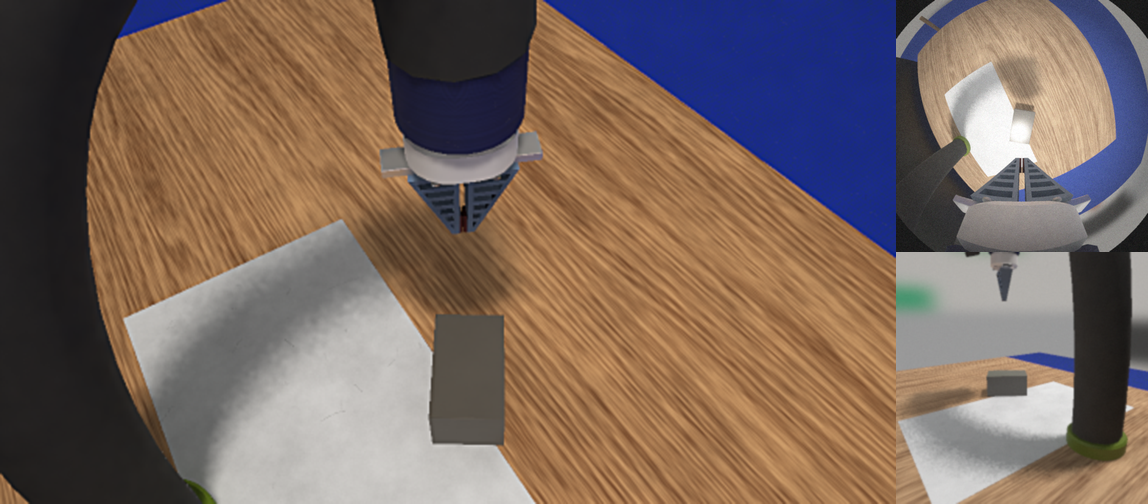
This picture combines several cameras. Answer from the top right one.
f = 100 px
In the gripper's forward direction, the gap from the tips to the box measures 6.9 in.
